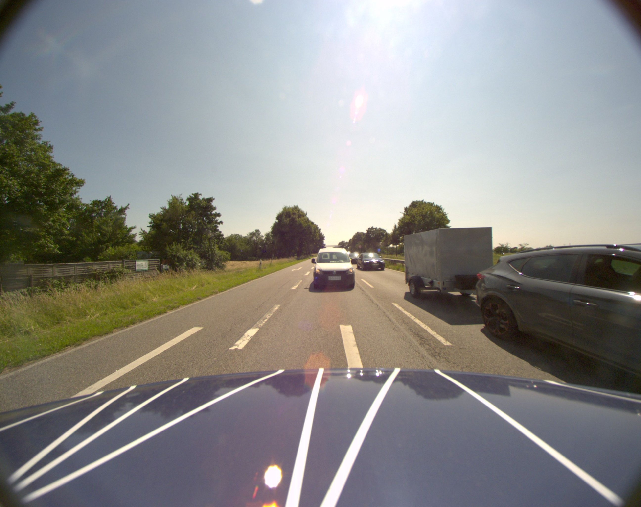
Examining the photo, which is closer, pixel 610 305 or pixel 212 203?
pixel 610 305

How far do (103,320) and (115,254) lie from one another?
20.7 meters

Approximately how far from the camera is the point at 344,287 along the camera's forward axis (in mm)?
10561

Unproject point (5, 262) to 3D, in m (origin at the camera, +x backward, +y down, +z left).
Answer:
(-10.55, 0.31, 14.83)

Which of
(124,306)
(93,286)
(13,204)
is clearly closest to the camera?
(124,306)

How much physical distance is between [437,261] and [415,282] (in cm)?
123

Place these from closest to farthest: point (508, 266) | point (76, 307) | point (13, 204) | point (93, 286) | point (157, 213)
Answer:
1. point (508, 266)
2. point (76, 307)
3. point (13, 204)
4. point (93, 286)
5. point (157, 213)

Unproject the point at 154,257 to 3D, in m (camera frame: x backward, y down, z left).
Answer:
(-25.77, 0.11, 19.19)

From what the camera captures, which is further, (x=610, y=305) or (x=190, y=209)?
(x=190, y=209)

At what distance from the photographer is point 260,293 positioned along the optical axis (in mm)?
9538

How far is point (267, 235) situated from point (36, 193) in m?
71.4

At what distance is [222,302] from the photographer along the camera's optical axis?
8.00m

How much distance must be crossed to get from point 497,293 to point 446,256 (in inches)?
112

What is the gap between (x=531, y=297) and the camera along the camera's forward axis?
3103mm

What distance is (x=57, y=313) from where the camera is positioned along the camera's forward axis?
5762mm

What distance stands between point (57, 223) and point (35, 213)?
0.69 metres

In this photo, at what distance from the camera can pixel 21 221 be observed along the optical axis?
848cm

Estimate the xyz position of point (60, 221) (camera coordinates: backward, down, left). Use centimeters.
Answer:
(-1015, -154, 1176)

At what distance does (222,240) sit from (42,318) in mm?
27440

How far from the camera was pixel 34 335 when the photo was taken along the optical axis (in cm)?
514

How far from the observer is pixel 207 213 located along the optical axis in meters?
30.3

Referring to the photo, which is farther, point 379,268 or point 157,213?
point 157,213

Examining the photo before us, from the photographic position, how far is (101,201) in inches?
1218
